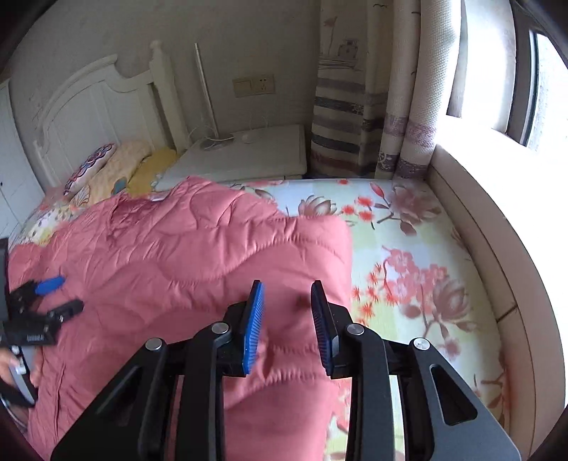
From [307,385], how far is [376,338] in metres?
0.058

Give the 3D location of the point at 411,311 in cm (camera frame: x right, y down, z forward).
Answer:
(10.5, 6.4, 15.2)

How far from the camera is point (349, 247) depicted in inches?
6.48

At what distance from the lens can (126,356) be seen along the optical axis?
10.7 cm

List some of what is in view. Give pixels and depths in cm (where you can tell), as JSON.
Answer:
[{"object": "window", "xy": [533, 82]}, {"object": "floral-sheeted bed", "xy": [408, 255], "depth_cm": 19.0}]

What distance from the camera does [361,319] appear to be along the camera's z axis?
6.12 inches

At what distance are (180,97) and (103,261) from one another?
2.929 feet

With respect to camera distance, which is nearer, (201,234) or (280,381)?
(280,381)

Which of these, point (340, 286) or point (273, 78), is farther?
point (273, 78)

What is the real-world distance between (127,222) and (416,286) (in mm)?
359

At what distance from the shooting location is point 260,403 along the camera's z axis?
0.302 ft

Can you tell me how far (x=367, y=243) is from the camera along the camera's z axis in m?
0.207

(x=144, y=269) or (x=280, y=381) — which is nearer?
(x=280, y=381)

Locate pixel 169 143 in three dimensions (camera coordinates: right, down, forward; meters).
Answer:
(-0.543, -0.431, 0.866)

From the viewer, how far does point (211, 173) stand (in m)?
0.635

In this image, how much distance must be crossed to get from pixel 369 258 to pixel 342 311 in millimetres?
119

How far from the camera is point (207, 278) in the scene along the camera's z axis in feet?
0.475

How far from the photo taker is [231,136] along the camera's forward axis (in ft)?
2.695
